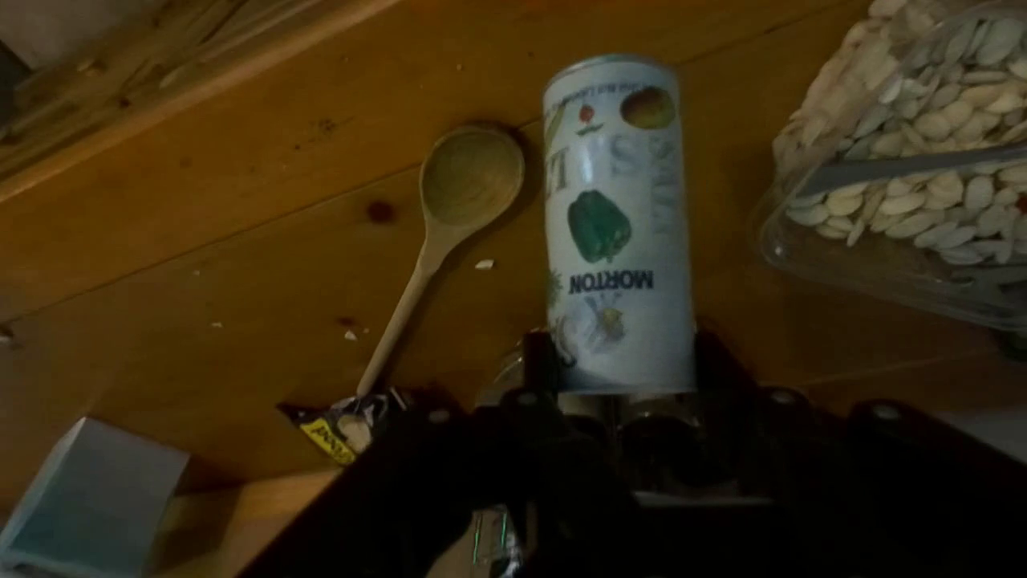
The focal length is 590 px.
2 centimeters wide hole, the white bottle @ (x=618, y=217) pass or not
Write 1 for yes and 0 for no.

0

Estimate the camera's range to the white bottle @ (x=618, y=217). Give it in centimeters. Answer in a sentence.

The camera is separated from the white bottle @ (x=618, y=217) by 15.0 centimeters.

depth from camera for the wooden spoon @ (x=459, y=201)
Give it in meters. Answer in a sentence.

The wooden spoon @ (x=459, y=201) has a depth from the camera of 0.339 meters.

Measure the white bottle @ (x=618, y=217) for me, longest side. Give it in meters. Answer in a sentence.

The real-world length of the white bottle @ (x=618, y=217) comes to approximately 0.087 meters.

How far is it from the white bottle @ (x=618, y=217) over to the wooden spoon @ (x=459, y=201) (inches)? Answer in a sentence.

The real-world distance between the white bottle @ (x=618, y=217) and the wooden spoon @ (x=459, y=201) is approximately 7.9 inches.

